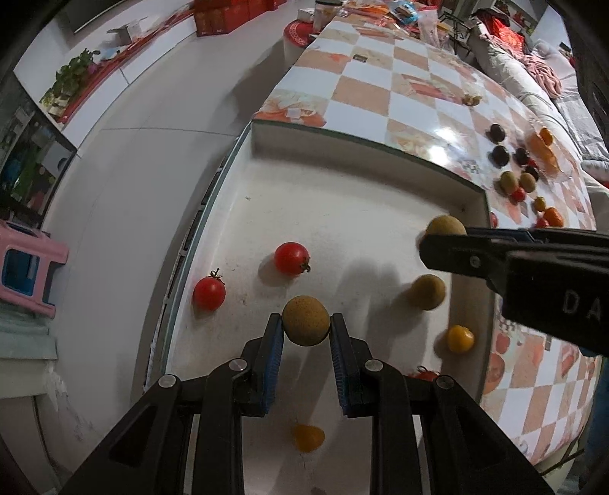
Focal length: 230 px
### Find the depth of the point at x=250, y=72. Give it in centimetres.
Estimated at 99.4cm.

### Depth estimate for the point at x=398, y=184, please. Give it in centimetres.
Its depth is about 18.6cm.

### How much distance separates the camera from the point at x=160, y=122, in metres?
Depth: 0.875m.

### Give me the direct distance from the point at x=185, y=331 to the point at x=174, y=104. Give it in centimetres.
roughly 133.4cm

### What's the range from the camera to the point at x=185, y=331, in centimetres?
Depth: 13.5cm.

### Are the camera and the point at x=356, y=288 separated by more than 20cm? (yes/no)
No

